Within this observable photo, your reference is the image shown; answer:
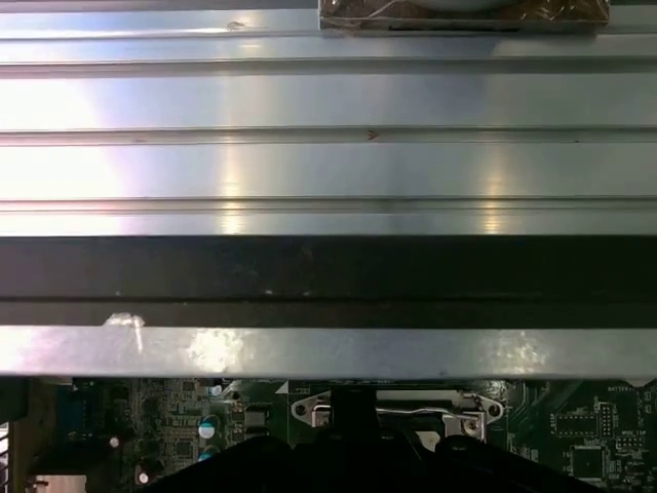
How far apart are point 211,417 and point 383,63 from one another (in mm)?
212

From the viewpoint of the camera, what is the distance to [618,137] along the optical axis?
229 mm

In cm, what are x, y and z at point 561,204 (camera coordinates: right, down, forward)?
(13.3, -2.6, 23.0)

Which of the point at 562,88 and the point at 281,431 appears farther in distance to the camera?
the point at 562,88

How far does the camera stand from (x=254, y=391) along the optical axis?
0.657 feet

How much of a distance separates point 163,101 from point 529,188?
0.706ft

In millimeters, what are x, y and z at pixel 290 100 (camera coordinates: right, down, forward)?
(-21, -87, 233)

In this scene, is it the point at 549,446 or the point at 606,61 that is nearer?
the point at 549,446

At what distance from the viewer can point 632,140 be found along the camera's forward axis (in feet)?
0.751

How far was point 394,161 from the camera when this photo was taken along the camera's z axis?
0.764 ft

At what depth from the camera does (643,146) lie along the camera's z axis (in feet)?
0.750

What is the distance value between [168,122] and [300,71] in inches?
3.20

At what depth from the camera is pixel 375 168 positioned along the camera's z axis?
0.765ft

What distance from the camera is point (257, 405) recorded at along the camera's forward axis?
0.656 ft

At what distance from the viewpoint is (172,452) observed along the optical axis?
0.200 metres

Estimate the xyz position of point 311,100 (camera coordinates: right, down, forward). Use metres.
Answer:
(-0.008, -0.087, 0.233)

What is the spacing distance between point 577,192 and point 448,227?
7.6 centimetres

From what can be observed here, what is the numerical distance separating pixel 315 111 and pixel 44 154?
0.522ft

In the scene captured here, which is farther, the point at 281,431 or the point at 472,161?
the point at 472,161

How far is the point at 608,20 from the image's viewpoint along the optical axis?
0.726 ft

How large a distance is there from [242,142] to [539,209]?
17.3cm
